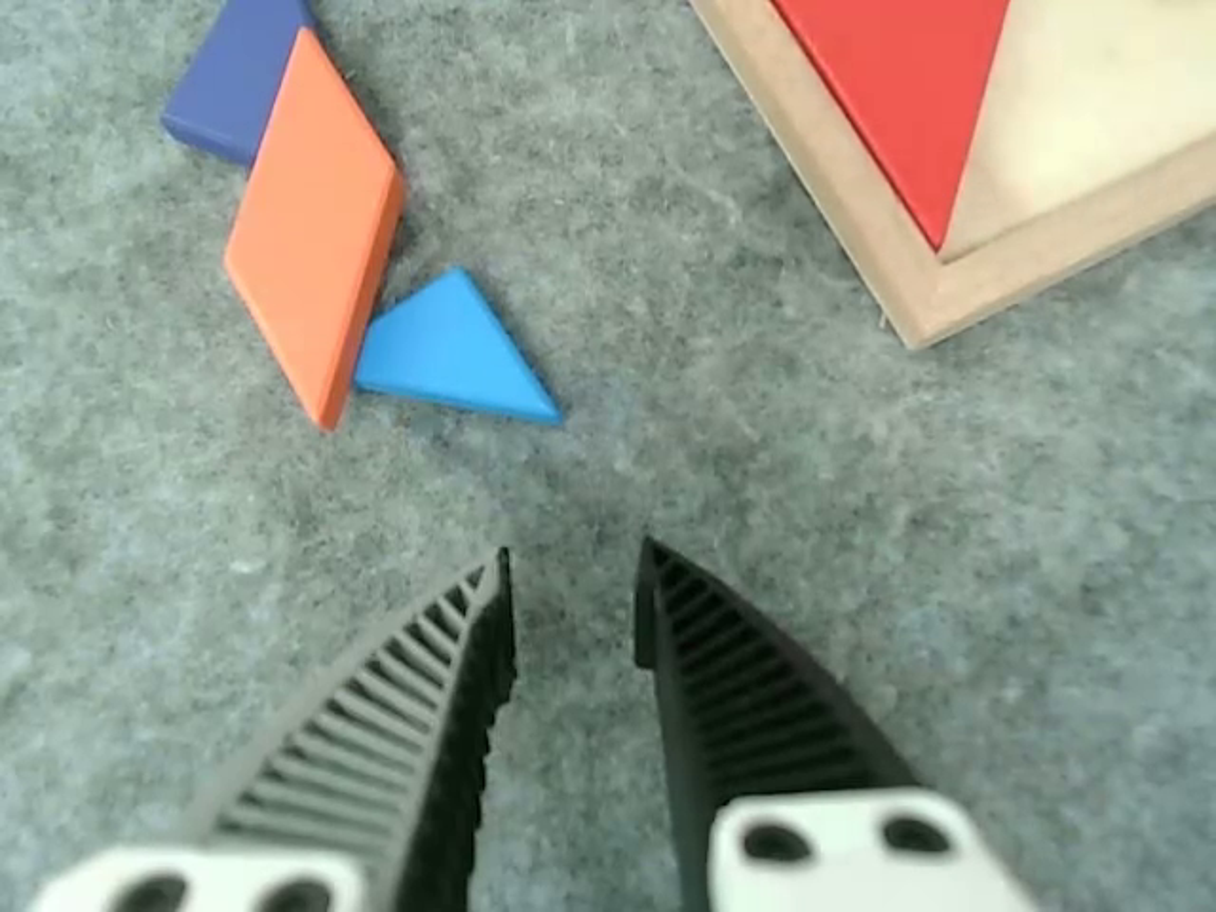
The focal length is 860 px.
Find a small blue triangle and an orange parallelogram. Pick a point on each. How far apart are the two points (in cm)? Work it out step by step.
Small blue triangle: at (451, 348), depth ≈ 15.0 cm
Orange parallelogram: at (314, 219), depth ≈ 14.7 cm
Difference in the image plane ≈ 3.1 cm
Depth difference = 15.0 - 14.7 = 0.3 cm
Distance = sqrt(difference in the image plane^2 + depth difference^2) = sqrt(3.1^2 + 0.3^2) = 3.1 cm
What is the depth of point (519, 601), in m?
0.15
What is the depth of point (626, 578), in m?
0.15
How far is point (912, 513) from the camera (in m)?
0.15
